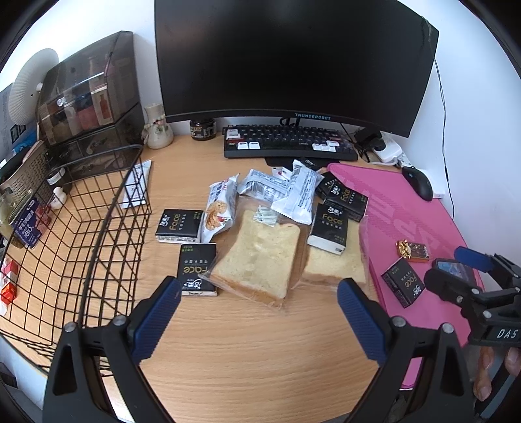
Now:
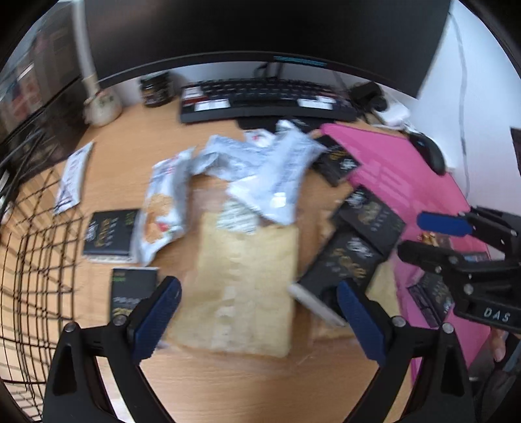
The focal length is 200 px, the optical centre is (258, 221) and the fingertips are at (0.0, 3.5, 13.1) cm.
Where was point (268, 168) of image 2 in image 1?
[293, 191]
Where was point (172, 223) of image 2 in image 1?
[226, 217]
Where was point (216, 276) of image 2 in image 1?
[249, 245]
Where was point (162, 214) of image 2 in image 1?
[220, 212]
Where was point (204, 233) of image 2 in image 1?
[244, 220]
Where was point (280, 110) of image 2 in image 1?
[298, 152]
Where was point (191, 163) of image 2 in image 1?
[237, 185]
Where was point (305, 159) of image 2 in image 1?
[313, 185]
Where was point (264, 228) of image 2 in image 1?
[280, 224]
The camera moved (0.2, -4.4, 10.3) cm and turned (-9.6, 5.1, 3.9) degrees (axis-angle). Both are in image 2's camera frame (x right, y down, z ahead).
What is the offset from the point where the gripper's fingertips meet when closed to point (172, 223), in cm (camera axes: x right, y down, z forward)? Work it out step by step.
In image 1: (226, 217)
Lens distortion: small
Corrected for the turn = (226, 217) rotated by (9.6, -5.1, -3.9) degrees = (205, 186)
Parallax in y = 186 - 223 = -37 px
Pixels from centre = 186 - 221 = -35 px
Depth = (focal length * move down - pixels from centre * move ahead) / parallax = (200 * (-4.4) - (-35) * 10.3) / (-37) = (-880 - (-360.5)) / (-37) = -519.5 / (-37) = 14.0 cm
Right of the camera ≈ -6.5 cm
Down from the camera ≈ 0.1 cm
Offset = (right, down, depth) - fingertips = (-6.5, 0.1, 14.0) - (0.0, 3.5, 13.1) = (-6.5, -3.4, 0.9) cm
Is that point where the fingertips would close? no
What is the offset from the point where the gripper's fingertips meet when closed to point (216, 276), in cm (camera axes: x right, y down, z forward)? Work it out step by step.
In image 1: (249, 245)
Lens distortion: small
Corrected for the turn = (249, 245) rotated by (9.6, -5.1, -3.9) degrees = (232, 213)
Parallax in y = 213 - 276 = -63 px
Pixels from centre = 213 - 221 = -8 px
Depth = (focal length * move down - pixels from centre * move ahead) / parallax = (200 * (-4.4) - (-8) * 10.3) / (-63) = (-880 - (-82.4)) / (-63) = -797.6 / (-63) = 12.7 cm
Right of the camera = (x - centre x) * depth / focal length = (216 - 258) * 12.7 / 200 = -2.7 cm
Down from the camera = (y - centre y) * depth / focal length = (276 - 221) * 12.7 / 200 = 3.5 cm
Offset = (right, down, depth) - fingertips = (-2.7, 3.5, 12.7) - (0.0, 3.5, 13.1) = (-2.7, 0.0, -0.4) cm
Is that point where the fingertips would close? maybe
